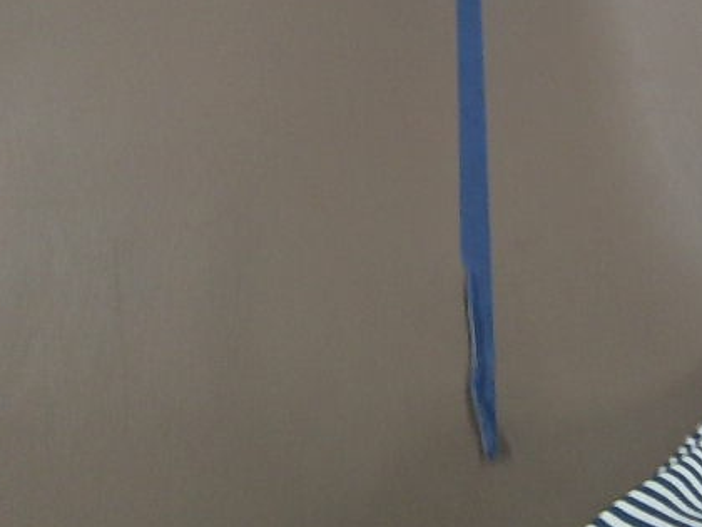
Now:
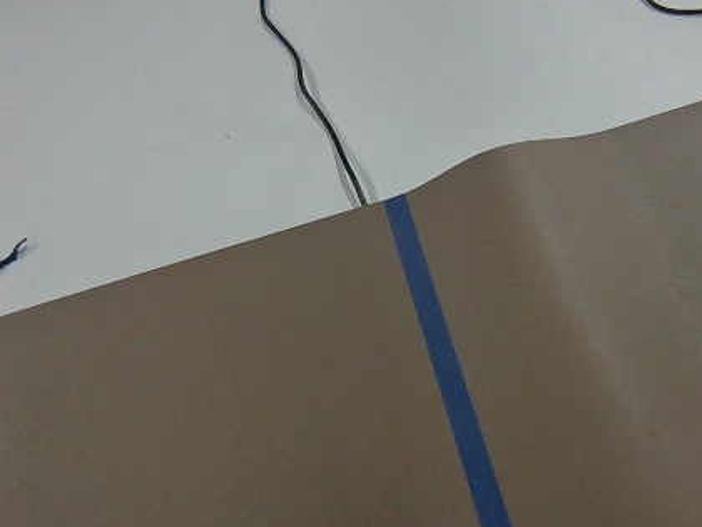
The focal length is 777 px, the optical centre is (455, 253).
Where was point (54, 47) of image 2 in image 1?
out of view
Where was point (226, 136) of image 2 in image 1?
out of view
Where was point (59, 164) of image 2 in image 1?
out of view
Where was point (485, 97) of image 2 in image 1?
out of view
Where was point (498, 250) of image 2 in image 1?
out of view
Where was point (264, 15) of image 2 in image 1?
out of view
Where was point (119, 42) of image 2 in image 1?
out of view
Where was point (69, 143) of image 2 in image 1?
out of view
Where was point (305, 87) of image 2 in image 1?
out of view
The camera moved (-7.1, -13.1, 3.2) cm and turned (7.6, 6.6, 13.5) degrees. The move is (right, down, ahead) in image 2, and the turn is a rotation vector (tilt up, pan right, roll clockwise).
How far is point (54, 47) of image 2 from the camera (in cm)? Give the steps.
Same point in image 1: out of view, so can't triangulate
Depth by eye ≈ 59.0 cm
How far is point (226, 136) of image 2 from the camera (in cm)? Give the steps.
Same point in image 1: out of view, so can't triangulate
Depth by eye ≈ 52.1 cm
